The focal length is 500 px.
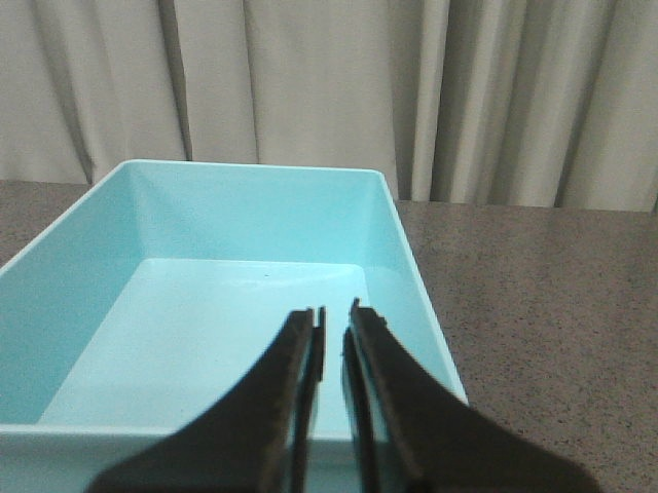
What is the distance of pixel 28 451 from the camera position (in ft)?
0.634

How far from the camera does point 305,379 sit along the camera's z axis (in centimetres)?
9.3

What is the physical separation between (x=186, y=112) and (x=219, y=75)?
0.237 ft

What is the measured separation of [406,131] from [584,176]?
26.0 cm

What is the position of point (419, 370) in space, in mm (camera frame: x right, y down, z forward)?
(15, 25, 86)

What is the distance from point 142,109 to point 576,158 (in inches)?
22.88

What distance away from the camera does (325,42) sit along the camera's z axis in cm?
61.3

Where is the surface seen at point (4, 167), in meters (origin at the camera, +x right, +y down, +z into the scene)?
(-0.435, -0.075, 0.680)

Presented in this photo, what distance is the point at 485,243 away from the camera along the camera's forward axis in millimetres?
585

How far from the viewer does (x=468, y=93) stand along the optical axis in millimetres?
660

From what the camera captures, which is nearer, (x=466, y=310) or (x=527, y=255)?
(x=466, y=310)

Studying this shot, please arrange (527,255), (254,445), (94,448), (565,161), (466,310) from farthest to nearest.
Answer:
(565,161) > (527,255) > (466,310) > (94,448) > (254,445)

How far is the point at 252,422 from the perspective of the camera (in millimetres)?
67

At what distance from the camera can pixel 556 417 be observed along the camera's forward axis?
0.343 meters

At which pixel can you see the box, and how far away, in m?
(206,308), 0.434 m

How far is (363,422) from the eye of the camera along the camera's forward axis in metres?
0.092

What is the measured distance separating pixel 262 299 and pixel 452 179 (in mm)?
375

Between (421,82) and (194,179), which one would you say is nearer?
(194,179)
